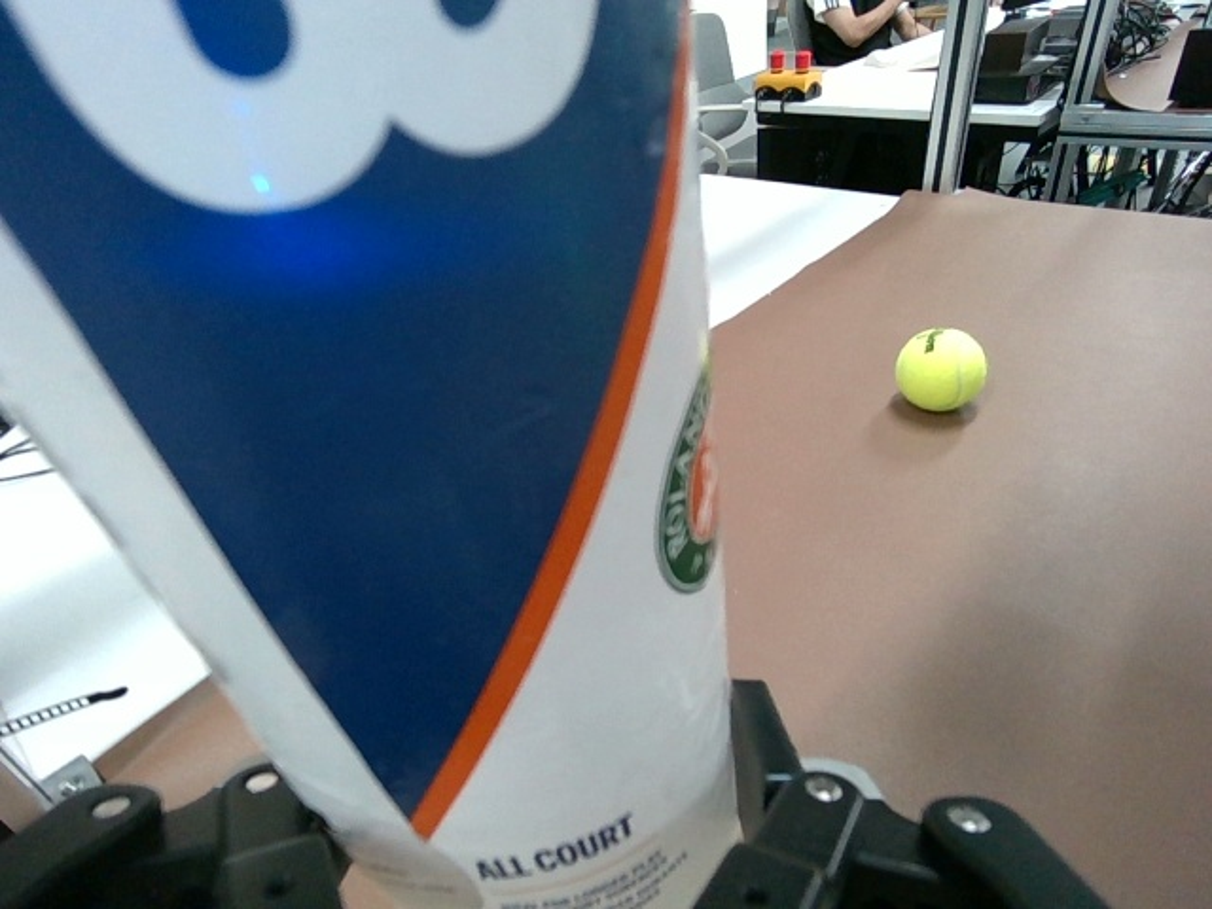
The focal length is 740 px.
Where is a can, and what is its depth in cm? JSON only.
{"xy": [434, 436], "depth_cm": 7.2}
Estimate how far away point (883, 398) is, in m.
0.65
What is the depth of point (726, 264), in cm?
96.2
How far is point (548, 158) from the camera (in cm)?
6.5
